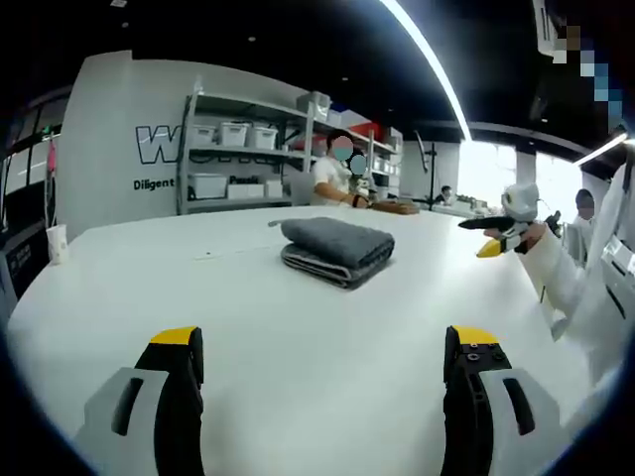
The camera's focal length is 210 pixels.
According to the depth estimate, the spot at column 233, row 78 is 2.12 m from the camera.
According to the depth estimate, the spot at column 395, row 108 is 3.81 m from the camera.
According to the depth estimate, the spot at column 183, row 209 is 1.74 m from the camera.
